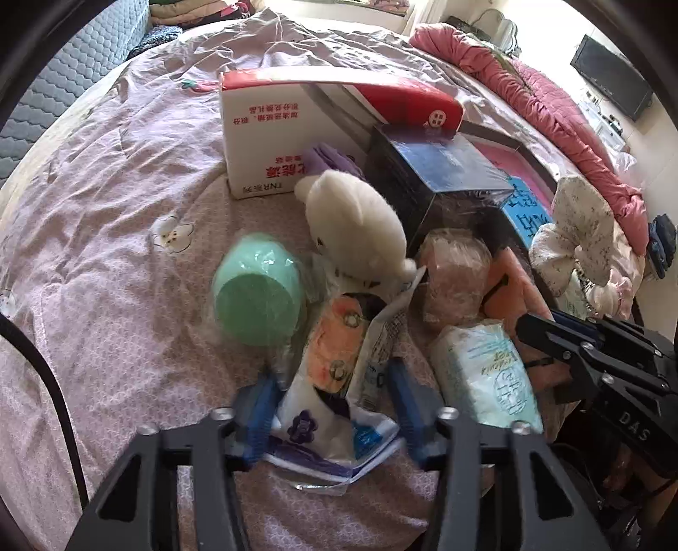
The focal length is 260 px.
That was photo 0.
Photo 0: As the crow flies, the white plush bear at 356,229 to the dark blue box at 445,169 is 8 cm.
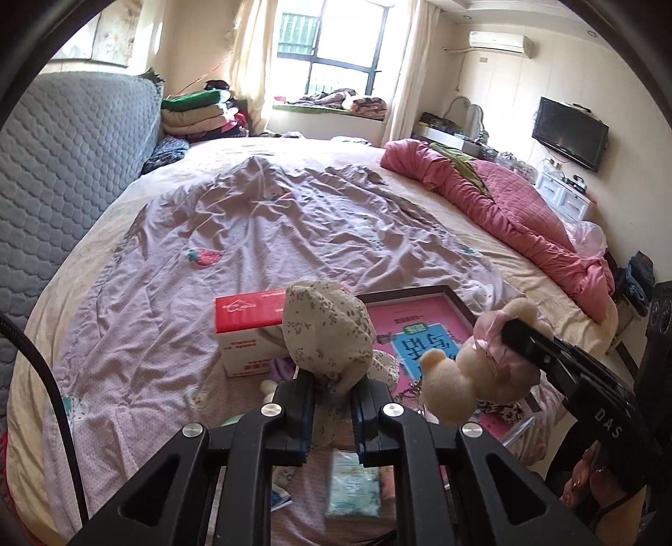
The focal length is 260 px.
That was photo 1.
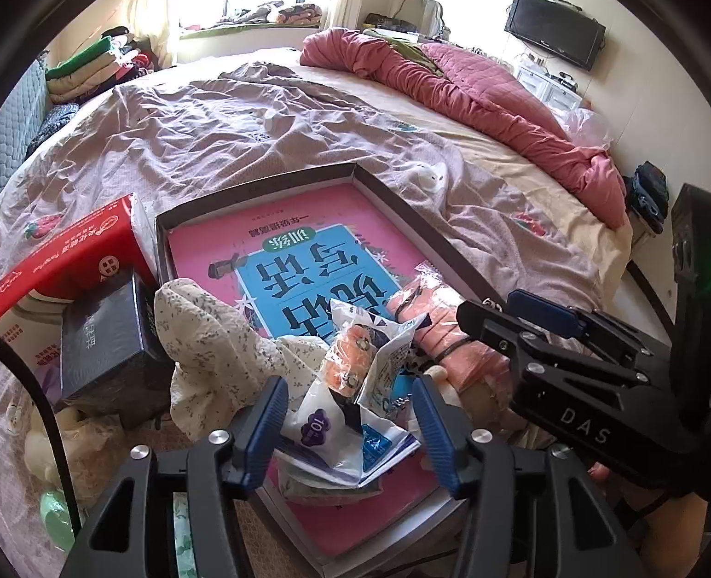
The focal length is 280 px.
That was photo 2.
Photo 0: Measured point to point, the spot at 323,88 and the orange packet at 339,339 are 14 cm apart.
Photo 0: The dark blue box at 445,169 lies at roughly 13 cm from the camera.
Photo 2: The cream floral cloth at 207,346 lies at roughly 9 cm from the camera.
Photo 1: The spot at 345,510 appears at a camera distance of 18 cm.
